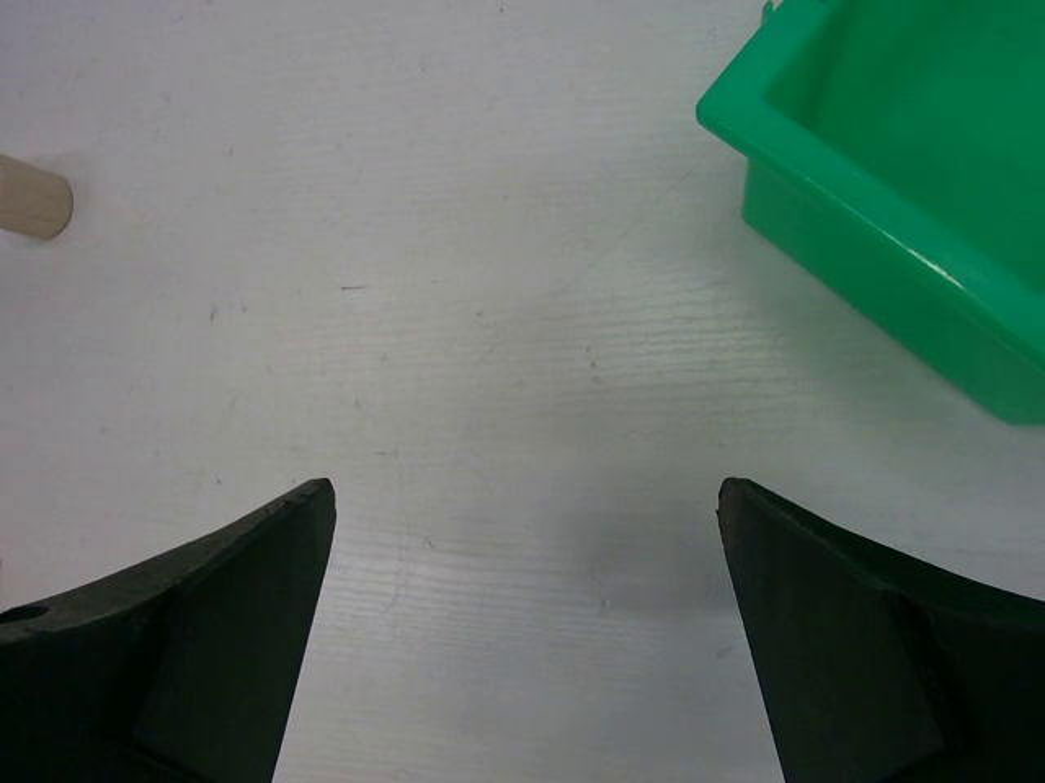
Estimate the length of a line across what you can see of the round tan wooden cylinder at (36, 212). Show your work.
True size ≈ 2.8 cm
Edge pixels: (36, 168), (36, 237)
Size in pixels = 237 - 168 = 69 px
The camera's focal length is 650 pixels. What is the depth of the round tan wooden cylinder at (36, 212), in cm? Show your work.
Depth = focal length × true size / size in pixels = 650 × 2.8 / 69 = 26.4 cm
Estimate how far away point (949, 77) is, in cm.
18.6
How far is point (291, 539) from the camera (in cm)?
12.2
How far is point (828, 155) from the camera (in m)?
0.125
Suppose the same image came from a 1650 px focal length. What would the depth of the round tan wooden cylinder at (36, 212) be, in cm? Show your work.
Depth = focal length × true size / size in pixels = 1650 × 2.8 / 69 = 67.0 cm
